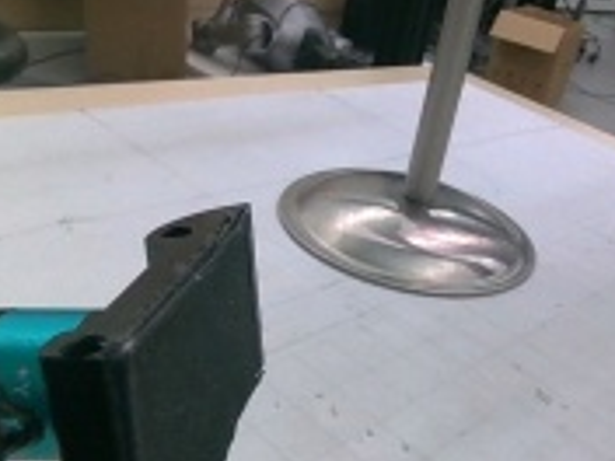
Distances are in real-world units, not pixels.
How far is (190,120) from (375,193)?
15.0 cm

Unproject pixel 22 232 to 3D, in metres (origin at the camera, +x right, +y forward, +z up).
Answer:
(-0.124, 0.368, 0.000)

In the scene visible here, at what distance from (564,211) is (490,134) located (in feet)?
0.459

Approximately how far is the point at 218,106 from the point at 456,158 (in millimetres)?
175

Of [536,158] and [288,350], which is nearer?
[288,350]

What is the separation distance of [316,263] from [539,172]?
0.251m

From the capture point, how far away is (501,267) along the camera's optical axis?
0.402 meters

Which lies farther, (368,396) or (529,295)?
(529,295)

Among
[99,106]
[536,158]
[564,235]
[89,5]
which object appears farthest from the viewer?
[89,5]

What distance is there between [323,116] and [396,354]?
29.2 cm

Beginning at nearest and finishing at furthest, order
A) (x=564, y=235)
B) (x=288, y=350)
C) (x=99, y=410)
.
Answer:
1. (x=99, y=410)
2. (x=288, y=350)
3. (x=564, y=235)

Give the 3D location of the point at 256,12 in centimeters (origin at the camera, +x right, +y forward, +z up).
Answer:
(-16.0, 265.4, 74.7)

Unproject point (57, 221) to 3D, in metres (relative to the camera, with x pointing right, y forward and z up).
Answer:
(-0.113, 0.381, 0.004)

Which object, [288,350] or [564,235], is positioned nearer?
[288,350]

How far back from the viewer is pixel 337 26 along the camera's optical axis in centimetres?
338.7

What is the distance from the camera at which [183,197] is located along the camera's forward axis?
16.77 inches

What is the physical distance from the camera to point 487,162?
1.829 feet

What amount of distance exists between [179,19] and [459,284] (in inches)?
82.06

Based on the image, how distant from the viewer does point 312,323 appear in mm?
336

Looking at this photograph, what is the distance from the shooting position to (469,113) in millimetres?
661

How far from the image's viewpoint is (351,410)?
289 mm

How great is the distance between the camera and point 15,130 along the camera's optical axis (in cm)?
46.6

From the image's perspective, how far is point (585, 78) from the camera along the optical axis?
11.669ft
